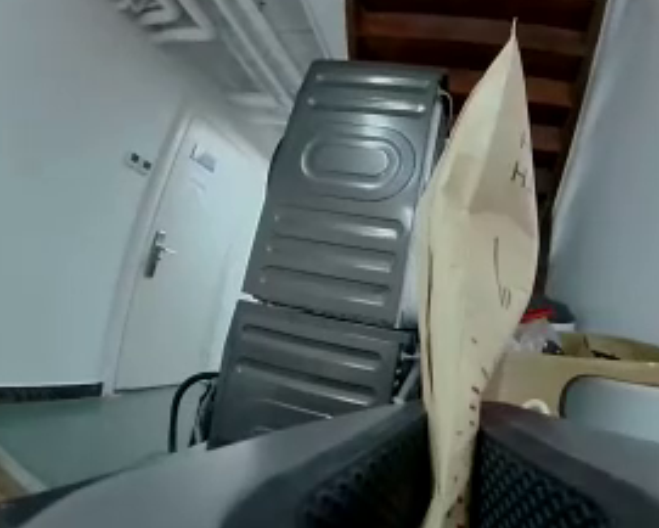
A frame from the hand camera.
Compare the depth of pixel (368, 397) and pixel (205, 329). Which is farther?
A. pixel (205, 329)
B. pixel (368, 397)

A

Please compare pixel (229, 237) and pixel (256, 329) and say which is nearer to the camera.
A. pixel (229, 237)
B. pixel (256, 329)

B

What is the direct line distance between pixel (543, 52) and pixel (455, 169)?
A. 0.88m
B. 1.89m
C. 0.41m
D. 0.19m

B

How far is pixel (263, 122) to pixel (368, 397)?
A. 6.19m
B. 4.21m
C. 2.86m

C

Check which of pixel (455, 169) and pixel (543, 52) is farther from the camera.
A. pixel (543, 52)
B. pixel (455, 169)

A

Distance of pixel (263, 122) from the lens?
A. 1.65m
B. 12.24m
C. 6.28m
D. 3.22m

D

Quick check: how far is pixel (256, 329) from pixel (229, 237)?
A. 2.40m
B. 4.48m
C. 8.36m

A

